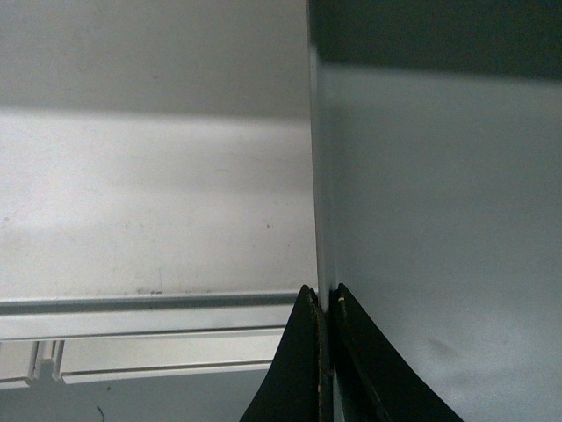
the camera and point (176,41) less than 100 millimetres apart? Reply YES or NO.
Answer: NO
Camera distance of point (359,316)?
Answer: 82 millimetres
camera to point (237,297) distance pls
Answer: 214 millimetres
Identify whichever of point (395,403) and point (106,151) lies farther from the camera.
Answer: point (106,151)
